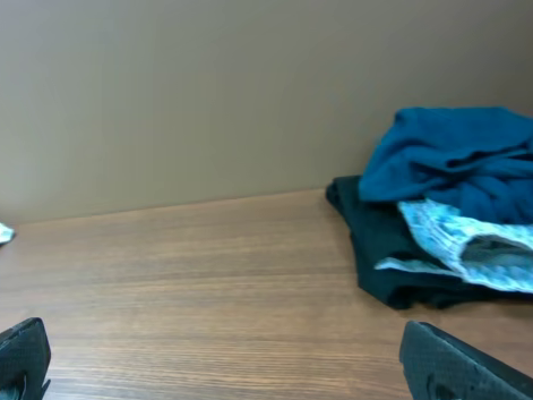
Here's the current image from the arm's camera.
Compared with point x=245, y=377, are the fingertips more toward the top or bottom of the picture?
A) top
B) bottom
A)
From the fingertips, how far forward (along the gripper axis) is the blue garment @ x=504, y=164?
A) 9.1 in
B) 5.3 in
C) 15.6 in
A)
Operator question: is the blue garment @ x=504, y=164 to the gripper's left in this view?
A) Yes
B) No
B)
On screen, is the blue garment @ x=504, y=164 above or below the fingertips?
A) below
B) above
B)
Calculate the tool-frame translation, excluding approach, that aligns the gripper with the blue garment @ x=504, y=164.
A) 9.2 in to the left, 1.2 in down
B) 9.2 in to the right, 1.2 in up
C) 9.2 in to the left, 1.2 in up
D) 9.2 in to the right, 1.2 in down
D)
